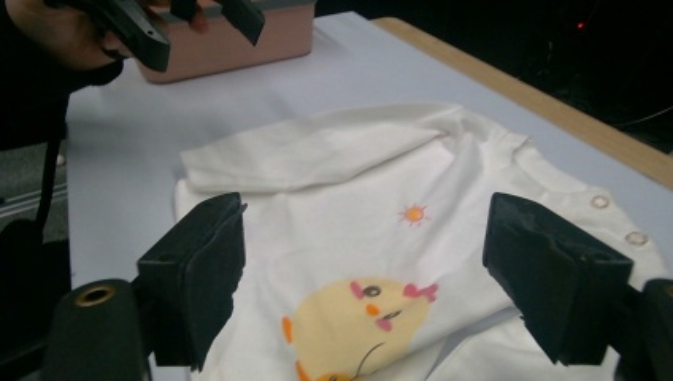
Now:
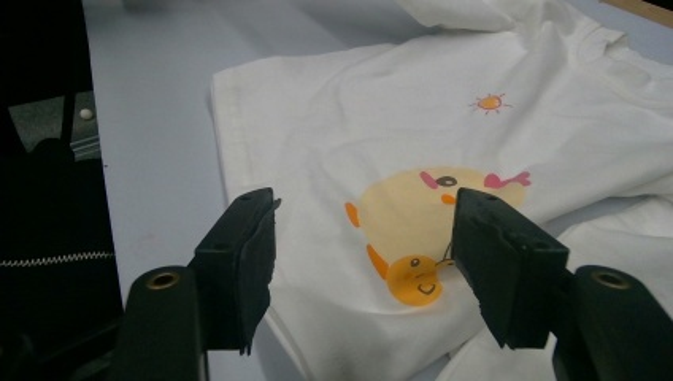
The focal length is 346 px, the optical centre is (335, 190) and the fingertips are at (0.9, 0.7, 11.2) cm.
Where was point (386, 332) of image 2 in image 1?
out of view
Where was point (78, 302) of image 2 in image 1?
out of view
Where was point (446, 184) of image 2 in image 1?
[371, 295]
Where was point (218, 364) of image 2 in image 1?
out of view
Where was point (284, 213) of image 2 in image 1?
[232, 326]
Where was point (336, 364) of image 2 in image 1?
out of view
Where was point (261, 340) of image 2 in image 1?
out of view
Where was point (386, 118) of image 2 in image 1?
[327, 227]
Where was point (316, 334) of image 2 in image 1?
out of view
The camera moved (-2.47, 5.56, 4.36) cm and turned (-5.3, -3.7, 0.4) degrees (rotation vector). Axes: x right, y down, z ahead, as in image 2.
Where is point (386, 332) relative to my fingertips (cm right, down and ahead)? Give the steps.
In image 1: out of view, so can't triangulate
Depth ≈ 15.0 cm
Right of the camera = (x − centre x) × depth ÷ focal length = (386 − 335) × 15.0 ÷ 346 = 2.2 cm
Down from the camera = (y − centre y) × depth ÷ focal length = (332 − 190) × 15.0 ÷ 346 = 6.2 cm
From the fingertips = (right, down, depth) − fingertips = (2.2, 6.2, 15.0) − (0.9, 0.7, 11.2) = (1.3, 5.5, 3.8) cm
Between the fingers? no
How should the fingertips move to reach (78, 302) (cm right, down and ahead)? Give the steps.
In image 1: out of view, so can't triangulate
Depth ≈ 20.3 cm
Right of the camera ≈ -15.3 cm
Down from the camera ≈ 6.6 cm
From the fingertips = (right, down, depth) − fingertips = (-15.3, 6.6, 20.3) − (0.9, 0.7, 11.2) = (-16.2, 5.9, 9.1) cm
Between the fingers? no
